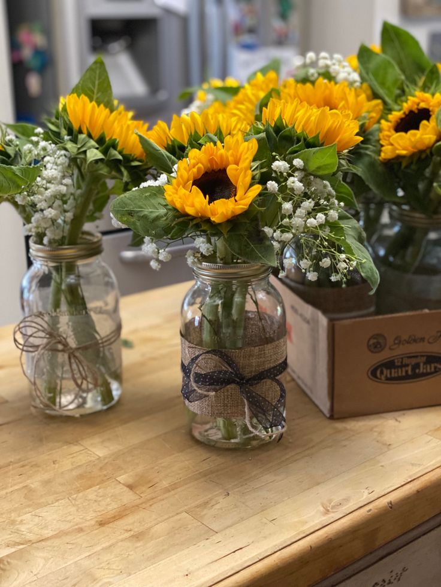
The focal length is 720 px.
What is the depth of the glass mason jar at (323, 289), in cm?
96.6
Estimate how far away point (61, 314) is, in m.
0.917
